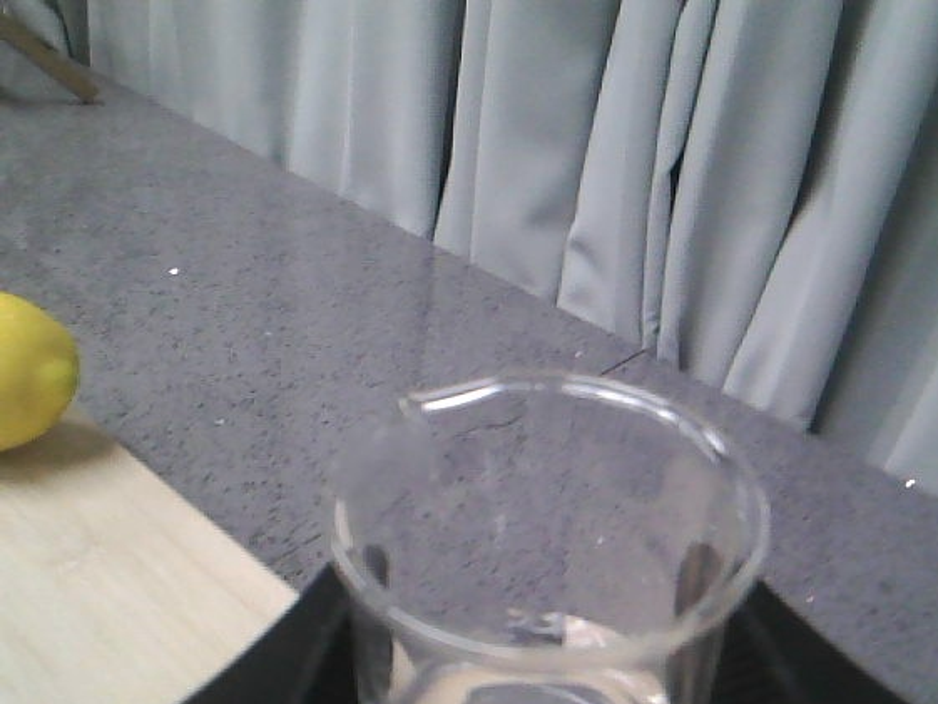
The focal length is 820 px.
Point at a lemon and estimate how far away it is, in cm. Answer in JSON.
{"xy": [39, 352], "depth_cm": 30.6}
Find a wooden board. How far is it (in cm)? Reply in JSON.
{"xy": [131, 597], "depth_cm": 28.4}
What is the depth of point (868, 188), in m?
0.442
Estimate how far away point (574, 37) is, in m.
0.541
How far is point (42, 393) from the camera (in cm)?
30.7
